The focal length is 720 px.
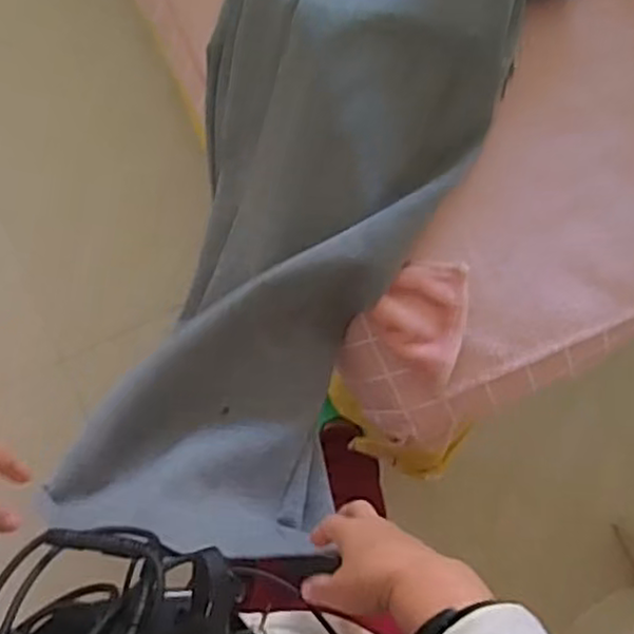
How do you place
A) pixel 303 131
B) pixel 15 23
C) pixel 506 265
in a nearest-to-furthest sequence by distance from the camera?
pixel 303 131, pixel 506 265, pixel 15 23

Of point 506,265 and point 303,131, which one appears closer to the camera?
point 303,131

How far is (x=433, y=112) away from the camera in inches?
26.25

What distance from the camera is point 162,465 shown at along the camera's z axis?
0.670m

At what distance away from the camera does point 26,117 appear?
116.7 centimetres

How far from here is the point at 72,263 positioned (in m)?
1.177

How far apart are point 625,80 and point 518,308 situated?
26.5cm

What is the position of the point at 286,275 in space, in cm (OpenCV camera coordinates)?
(-2.9, -3.9, 66.8)

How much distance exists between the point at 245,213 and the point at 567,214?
13.25 inches

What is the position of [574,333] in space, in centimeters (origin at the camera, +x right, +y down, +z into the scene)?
(26.4, 1.6, 73.9)

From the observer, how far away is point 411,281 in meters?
0.699

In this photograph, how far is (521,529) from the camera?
121.9 cm

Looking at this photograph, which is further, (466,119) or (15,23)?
(15,23)

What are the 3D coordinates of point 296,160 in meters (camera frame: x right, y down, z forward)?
(-0.019, -0.152, 0.687)

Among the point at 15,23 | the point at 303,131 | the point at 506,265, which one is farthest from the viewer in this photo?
the point at 15,23

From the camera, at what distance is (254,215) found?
72.7 cm

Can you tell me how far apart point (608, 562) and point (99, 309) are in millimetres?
928

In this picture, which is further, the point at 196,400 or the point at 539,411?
the point at 539,411

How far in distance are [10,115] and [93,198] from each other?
0.644ft

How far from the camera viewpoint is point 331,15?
63.7cm

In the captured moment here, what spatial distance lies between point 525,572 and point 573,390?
0.308 metres

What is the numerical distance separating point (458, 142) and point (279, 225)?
7.62 inches

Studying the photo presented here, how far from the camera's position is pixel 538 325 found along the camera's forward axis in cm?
73.5
